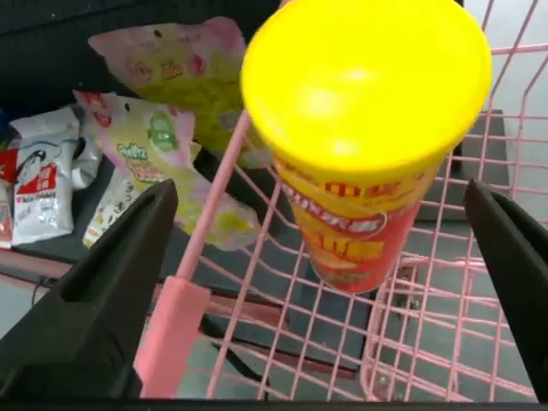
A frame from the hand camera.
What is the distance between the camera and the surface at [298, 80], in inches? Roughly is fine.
4 in
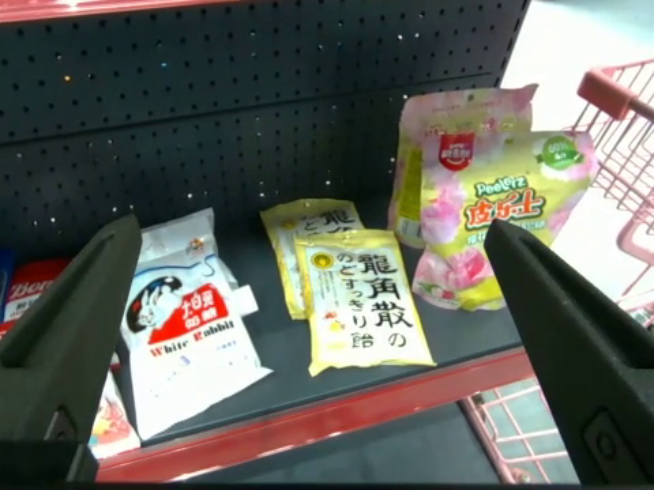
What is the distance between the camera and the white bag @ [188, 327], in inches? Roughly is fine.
18 in
